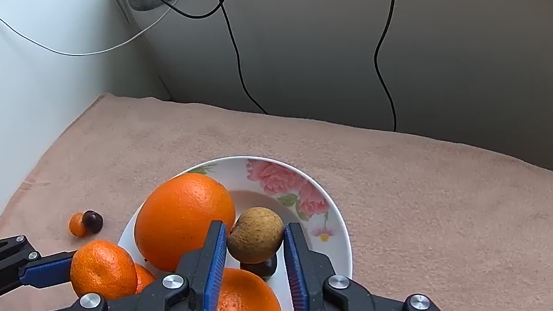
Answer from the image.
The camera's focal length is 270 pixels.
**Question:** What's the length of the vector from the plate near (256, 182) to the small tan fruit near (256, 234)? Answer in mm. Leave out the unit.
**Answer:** 99

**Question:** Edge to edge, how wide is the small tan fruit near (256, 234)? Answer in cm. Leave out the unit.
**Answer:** 2.2

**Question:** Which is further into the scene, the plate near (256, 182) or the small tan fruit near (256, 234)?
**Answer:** plate

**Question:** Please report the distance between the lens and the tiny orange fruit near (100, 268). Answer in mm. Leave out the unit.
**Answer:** 110

